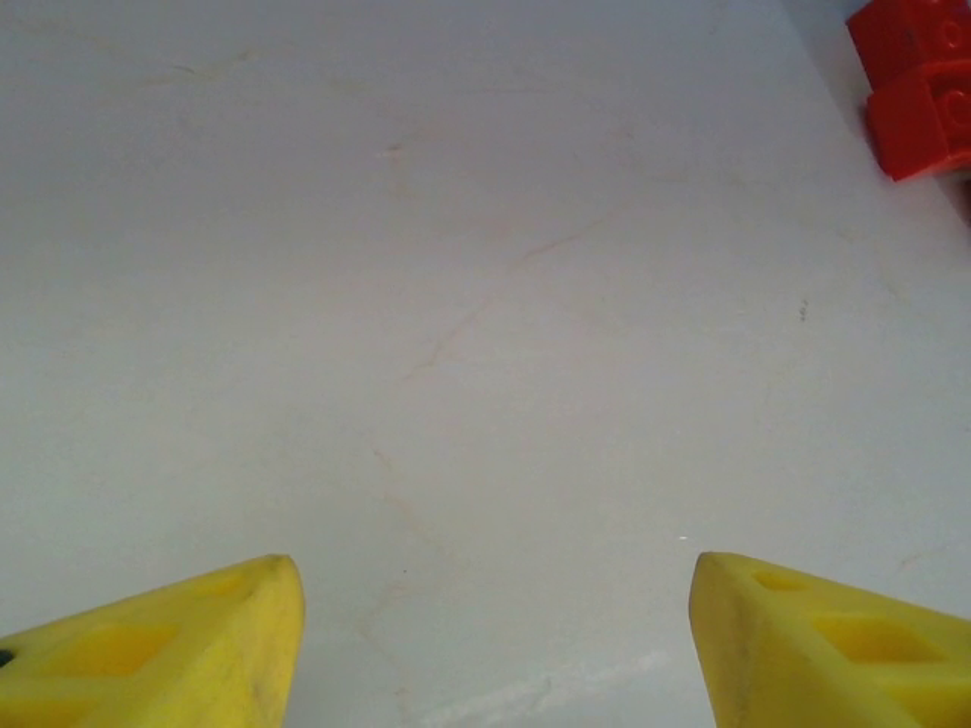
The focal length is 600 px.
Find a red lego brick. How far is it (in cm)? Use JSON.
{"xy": [918, 114], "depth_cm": 18.9}
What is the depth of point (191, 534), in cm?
12.9
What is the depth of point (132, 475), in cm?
12.7
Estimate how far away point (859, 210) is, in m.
0.201
